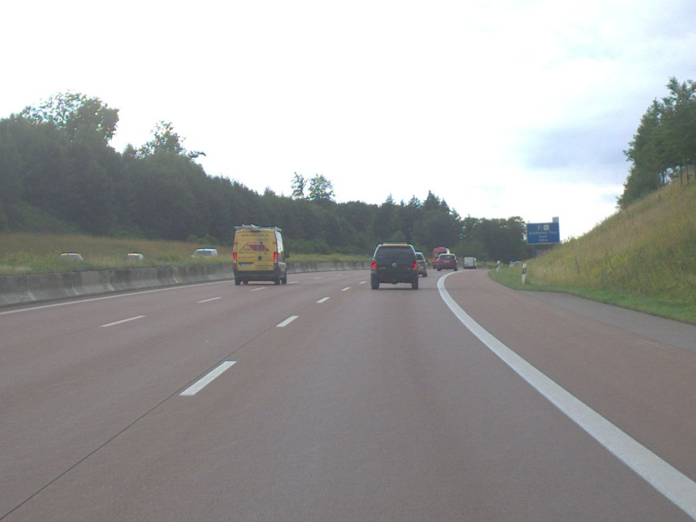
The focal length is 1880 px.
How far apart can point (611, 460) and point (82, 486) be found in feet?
12.9

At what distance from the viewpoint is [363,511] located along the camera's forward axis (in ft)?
35.9

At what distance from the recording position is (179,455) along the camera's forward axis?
13807 millimetres

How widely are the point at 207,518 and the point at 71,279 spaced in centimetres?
4809

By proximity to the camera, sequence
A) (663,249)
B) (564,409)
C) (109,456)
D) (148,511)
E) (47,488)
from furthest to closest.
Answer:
(663,249) → (564,409) → (109,456) → (47,488) → (148,511)

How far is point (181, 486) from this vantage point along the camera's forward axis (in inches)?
470

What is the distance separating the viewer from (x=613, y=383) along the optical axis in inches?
836

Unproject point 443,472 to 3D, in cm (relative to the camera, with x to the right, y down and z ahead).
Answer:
(65, 144, 1285)

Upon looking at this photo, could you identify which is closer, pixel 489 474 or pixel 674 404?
pixel 489 474

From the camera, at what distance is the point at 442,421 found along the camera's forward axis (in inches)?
656

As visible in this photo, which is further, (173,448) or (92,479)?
(173,448)

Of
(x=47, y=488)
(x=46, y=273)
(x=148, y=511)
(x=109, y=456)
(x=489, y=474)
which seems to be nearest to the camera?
(x=148, y=511)

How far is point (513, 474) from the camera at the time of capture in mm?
12763

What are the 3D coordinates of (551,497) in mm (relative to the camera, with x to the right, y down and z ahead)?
(1264, 1459, 11629)

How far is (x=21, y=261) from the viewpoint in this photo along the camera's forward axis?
55.6m

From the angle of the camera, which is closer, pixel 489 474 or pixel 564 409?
pixel 489 474

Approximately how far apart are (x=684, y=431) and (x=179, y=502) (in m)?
5.81

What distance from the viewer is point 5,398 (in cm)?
1890

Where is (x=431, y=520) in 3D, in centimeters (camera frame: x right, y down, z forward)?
(47, 146, 1063)

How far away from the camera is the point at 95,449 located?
1421cm

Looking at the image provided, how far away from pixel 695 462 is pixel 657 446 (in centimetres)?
106

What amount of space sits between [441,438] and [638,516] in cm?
448

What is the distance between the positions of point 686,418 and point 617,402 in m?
1.61
